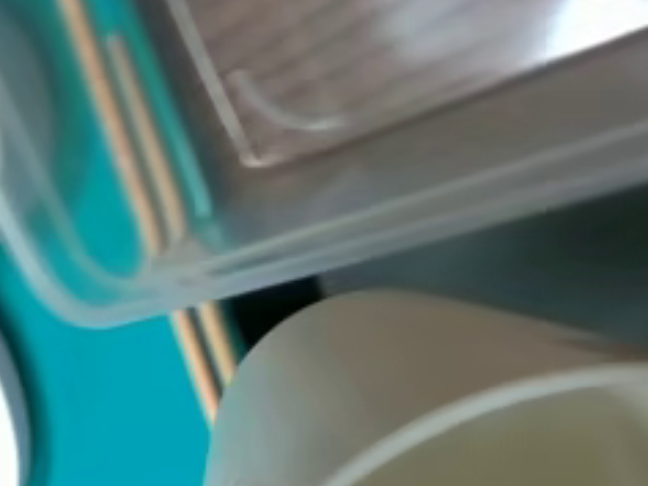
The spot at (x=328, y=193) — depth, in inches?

10.6 inches.

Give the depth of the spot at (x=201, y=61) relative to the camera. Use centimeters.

28.1 centimeters.

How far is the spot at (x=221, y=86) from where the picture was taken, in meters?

0.282 meters.

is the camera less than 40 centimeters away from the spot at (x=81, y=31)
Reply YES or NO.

YES.

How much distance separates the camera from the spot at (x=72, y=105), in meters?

0.294 meters.

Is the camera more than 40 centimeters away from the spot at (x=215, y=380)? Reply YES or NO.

NO.

